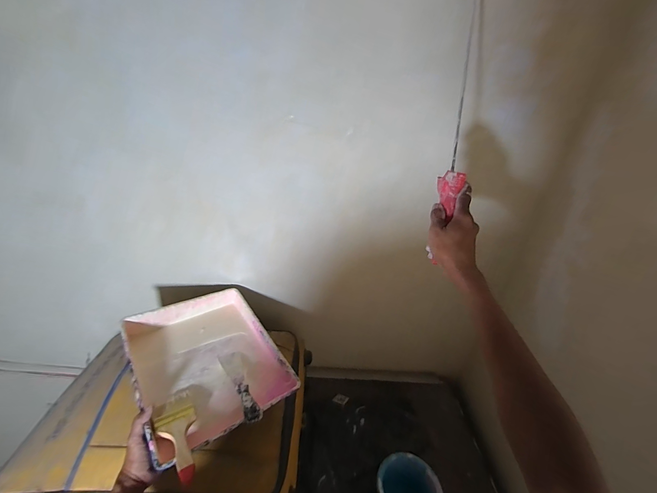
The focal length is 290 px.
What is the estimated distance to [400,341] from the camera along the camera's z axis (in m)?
1.054

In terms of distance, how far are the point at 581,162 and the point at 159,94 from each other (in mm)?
935

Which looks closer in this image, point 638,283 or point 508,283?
point 638,283

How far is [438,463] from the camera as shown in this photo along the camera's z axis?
0.840 m

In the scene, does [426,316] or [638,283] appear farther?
[426,316]

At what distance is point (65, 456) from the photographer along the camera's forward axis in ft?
1.858

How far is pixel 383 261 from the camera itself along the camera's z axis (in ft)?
2.985

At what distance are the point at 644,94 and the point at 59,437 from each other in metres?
1.303

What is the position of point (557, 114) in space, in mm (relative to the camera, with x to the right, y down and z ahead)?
(535, -309, 689)

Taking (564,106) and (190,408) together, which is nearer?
(190,408)

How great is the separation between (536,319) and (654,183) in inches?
14.37

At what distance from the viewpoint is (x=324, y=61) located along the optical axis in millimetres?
629

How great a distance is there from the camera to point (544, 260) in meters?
0.735

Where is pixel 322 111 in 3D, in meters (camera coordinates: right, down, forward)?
(-0.015, -0.310, 0.675)

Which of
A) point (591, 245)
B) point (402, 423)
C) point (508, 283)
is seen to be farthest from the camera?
point (402, 423)

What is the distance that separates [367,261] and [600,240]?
544mm

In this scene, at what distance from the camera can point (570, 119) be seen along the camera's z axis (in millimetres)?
667

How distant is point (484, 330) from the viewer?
0.360 m

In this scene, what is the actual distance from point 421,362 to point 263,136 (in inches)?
35.48

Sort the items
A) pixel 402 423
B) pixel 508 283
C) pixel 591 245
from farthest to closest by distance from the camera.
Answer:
pixel 402 423, pixel 508 283, pixel 591 245

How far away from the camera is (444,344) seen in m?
0.989

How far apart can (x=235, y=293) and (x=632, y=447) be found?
0.895m

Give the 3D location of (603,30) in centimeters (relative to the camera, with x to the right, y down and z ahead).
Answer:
(54.6, -43.0, 58.5)
